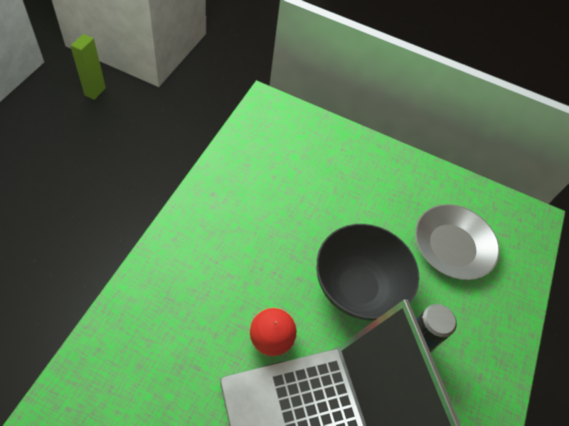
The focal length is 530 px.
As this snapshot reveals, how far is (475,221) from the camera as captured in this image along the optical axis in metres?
1.052

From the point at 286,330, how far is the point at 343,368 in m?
0.123

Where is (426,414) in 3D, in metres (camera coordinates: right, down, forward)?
(0.192, 0.273, 0.714)

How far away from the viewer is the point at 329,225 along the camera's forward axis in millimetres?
1028

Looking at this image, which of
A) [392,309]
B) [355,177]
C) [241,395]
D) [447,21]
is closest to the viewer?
[392,309]

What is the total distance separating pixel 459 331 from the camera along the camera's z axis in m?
0.940

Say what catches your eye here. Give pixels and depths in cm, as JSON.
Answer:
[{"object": "plate", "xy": [457, 241], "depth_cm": 103.7}]

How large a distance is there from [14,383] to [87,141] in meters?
0.986

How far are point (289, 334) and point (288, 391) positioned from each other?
0.093 meters

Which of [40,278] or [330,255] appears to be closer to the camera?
[330,255]

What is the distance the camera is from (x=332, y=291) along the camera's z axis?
94.1 cm

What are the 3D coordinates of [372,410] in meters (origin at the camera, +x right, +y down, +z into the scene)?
(0.134, 0.303, 0.806)

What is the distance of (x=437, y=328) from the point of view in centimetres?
79.4

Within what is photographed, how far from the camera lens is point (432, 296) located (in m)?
0.972

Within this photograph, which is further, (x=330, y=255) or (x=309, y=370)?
(x=330, y=255)

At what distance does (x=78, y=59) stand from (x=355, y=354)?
5.921ft

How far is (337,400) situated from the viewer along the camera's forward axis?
2.753ft

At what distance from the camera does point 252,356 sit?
2.869 feet
